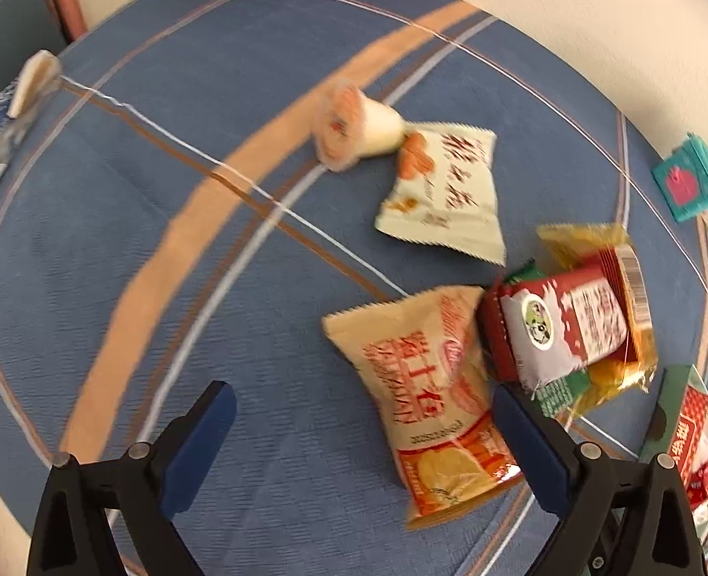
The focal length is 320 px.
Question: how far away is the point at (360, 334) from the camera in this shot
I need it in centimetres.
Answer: 12.3 centimetres.

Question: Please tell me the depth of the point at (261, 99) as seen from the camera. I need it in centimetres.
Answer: 16.5 centimetres.

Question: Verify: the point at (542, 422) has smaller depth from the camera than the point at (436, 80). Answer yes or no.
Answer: Yes.

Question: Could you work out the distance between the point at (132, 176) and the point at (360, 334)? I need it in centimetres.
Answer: 15.9 centimetres.

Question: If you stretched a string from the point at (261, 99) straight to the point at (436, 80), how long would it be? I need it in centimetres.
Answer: 12.3 centimetres.

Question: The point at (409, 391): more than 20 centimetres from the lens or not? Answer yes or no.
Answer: No.

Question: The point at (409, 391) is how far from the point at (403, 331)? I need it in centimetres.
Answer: 2.4 centimetres.

